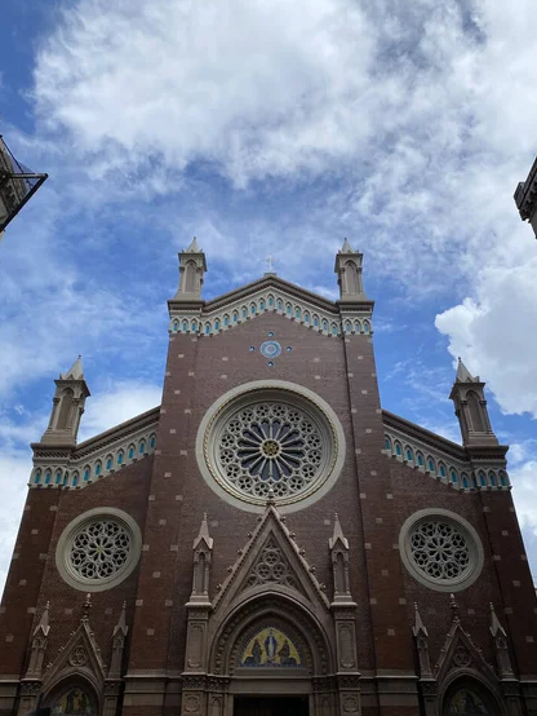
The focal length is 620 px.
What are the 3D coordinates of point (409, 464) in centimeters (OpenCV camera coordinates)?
(601, 453, 2642)

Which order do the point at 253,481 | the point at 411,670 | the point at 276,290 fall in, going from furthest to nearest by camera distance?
the point at 276,290
the point at 253,481
the point at 411,670

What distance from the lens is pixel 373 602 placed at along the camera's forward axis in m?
22.6

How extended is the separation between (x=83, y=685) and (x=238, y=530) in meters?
7.60

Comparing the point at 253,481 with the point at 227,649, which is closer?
the point at 227,649

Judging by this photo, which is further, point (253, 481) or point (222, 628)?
point (253, 481)

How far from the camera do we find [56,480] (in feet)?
85.3

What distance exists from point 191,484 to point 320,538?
223 inches

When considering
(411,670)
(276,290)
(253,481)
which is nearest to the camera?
(411,670)

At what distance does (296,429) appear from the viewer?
90.5 feet

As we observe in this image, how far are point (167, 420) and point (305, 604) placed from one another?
951 cm

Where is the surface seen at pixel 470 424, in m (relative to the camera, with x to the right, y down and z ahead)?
(8.90, 2.93, 27.38)

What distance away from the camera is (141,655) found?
71.2 feet

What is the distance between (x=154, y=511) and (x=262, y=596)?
541 cm

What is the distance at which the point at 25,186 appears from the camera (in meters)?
16.3

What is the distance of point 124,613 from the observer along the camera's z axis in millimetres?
22994

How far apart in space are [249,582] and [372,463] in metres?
6.91

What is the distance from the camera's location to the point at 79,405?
1109 inches

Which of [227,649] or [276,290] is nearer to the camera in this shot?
[227,649]

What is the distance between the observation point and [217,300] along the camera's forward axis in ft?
101

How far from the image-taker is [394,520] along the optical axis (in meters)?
24.6

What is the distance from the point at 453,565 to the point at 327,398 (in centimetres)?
857

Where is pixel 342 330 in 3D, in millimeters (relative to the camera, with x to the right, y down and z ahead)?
(3566, -1330, 29916)
